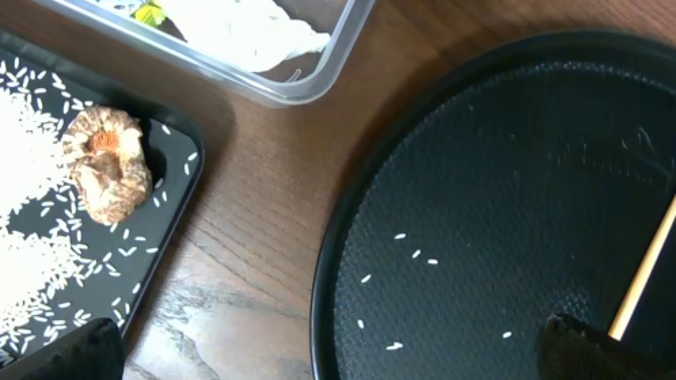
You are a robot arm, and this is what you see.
Camera-to-spot at pixel (101, 26) range? Round it.
0.26 metres
The spot at pixel (471, 33) is how far from the camera? Round it.
0.29 metres
What distance is there between the spot at pixel (493, 124) and the spot at pixel (470, 48)? Round it.
0.05 metres
How much is the distance from the spot at pixel (239, 193) to the spot at pixel (471, 33)? Round it.
0.18 metres
depth from camera for the spot at pixel (239, 193)
Round it.
0.27 metres
Depth reading at the spot at pixel (493, 124)? Round it.
0.29 metres
What's the depth of the spot at pixel (470, 48) in this frame? Round it.
0.29 metres
